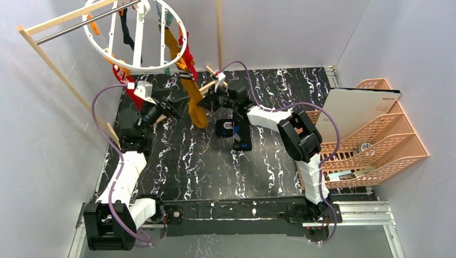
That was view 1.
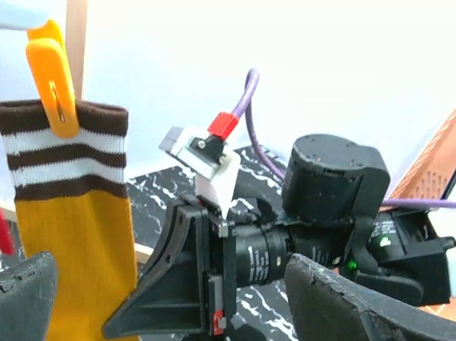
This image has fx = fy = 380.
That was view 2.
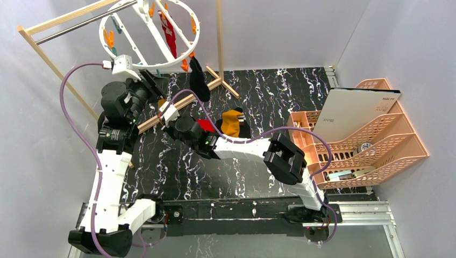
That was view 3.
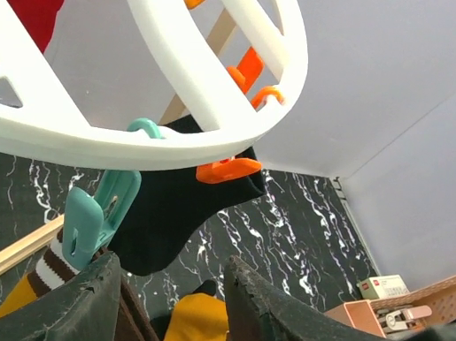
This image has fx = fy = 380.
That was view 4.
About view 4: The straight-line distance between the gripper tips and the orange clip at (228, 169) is 8.0cm.
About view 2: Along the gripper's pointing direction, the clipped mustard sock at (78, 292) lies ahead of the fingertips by 5.2cm.
